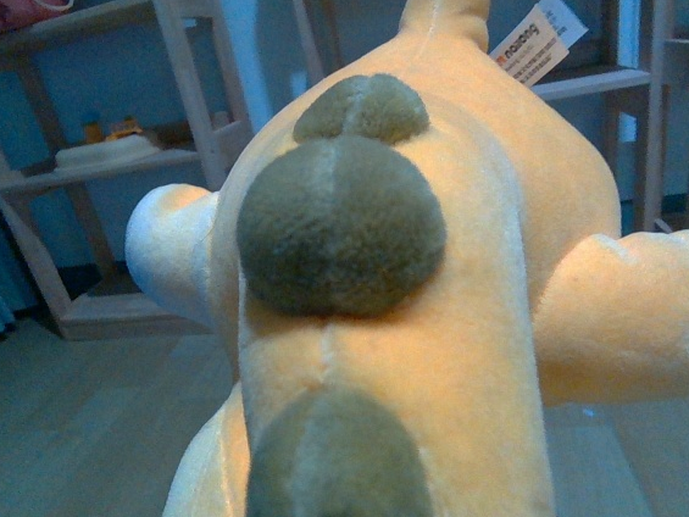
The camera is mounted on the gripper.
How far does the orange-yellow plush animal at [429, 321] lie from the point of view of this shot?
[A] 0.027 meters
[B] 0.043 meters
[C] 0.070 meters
[C] 0.070 meters
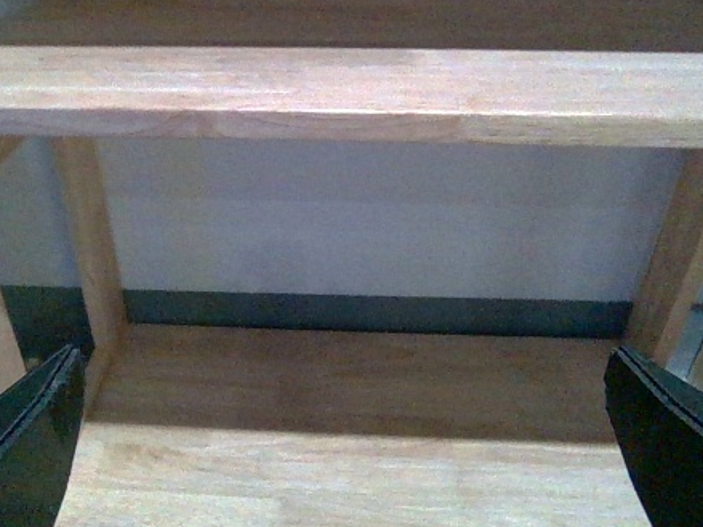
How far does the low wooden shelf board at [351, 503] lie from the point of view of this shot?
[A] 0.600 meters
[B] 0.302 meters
[A] 0.600 meters
